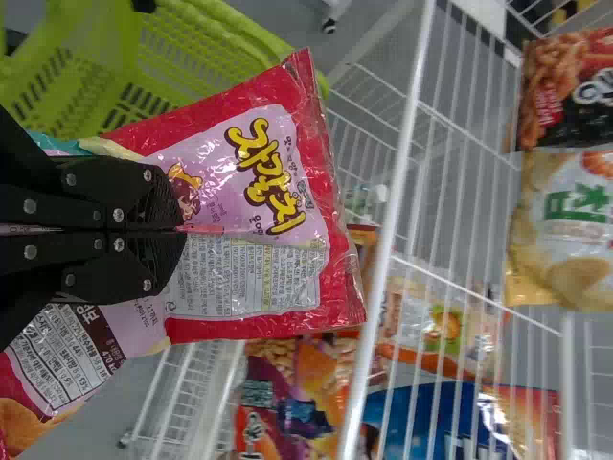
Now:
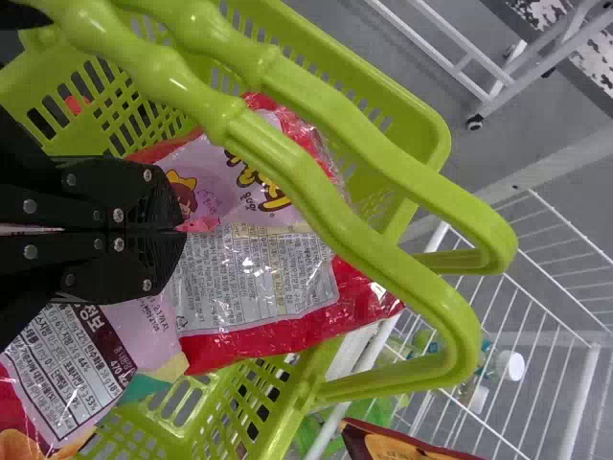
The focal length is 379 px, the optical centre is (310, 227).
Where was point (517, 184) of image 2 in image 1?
[348, 62]
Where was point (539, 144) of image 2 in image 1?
[385, 37]
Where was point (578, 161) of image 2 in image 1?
[373, 40]
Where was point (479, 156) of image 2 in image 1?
[339, 57]
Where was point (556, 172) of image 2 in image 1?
[365, 49]
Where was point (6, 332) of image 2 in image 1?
on the gripper
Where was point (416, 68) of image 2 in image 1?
out of view
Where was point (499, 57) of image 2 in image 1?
out of view
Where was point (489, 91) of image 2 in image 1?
out of view
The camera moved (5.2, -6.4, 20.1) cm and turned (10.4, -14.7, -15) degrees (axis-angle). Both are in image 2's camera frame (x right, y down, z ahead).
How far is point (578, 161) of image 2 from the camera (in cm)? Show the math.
Same point in image 1: (373, 40)
Lens distortion: small
Without the rotation = (373, 40) rotated by (-10.4, 14.7, 15) degrees = (511, 141)
Shift in x = 511 − 578 = -67 px
Pixels from centre = 511 − 310 = 201 px
Depth = (focal length × move right − pixels from centre × move ahead) / shift = (379 × 5.2 − 201 × 20.1) / (-67) = (1970.8 − 4040.1) / (-67) = -2069.3 / (-67) = 30.9 cm
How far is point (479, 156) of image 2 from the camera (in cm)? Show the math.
Same point in image 1: (339, 57)
Lens distortion: small
Without the rotation = (339, 57) rotated by (-10.4, 14.7, 15) degrees = (471, 151)
Shift in x = 471 − 479 = -8 px, too small to triangulate
Depth by eye ≈ 141.1 cm
